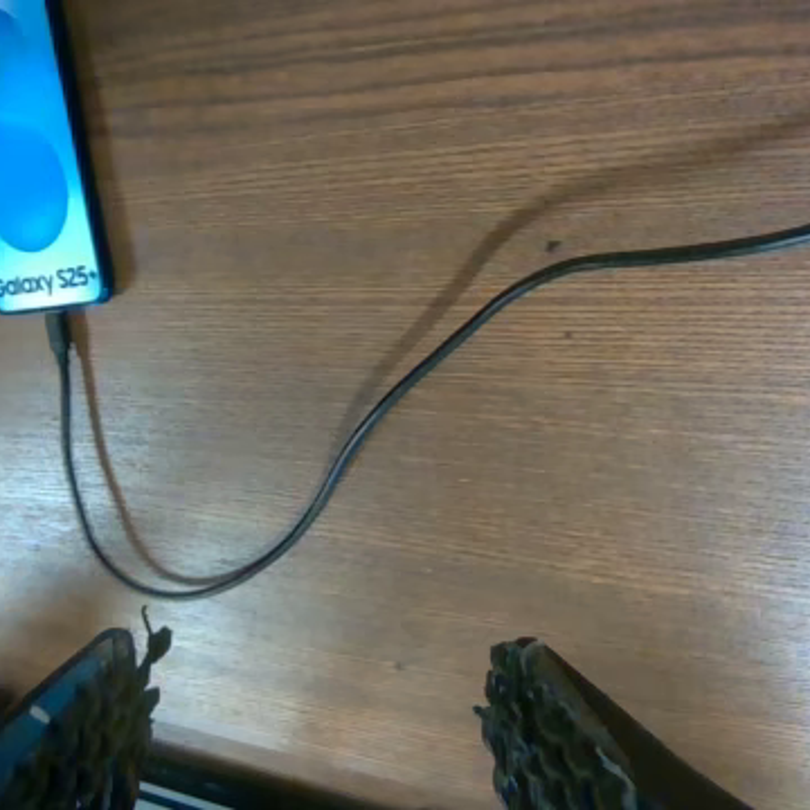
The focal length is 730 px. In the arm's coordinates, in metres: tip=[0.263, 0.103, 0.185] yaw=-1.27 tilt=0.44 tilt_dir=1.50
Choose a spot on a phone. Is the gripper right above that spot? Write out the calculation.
Phone: at (16, 120)
Where the gripper would land: (538, 367)
Offset right in the image ≈ -0.232 m
Offset up in the image ≈ 0.092 m
Image right, in the arm's axes = (cos(yaw), sin(yaw)) = (cos(-1.27), sin(-1.27)) = (0.296, -0.955)
Image up, in the arm's axes = (-sin(yaw), cos(yaw)) = (0.955, 0.296)
Move = offset right * image right + offset up * image up = -0.232 * (0.296, -0.955) + 0.092 * (0.955, 0.296) = (0.019, 0.249) m
Goal = tip + move = (0.263, 0.103) + (0.019, 0.249) = (0.282, 0.352) m
Distance to move = sqrt(0.019^2 + 0.249^2) = 0.250 m
Lined up (within 0.02 m)? 0.250 >= 0.02, so no
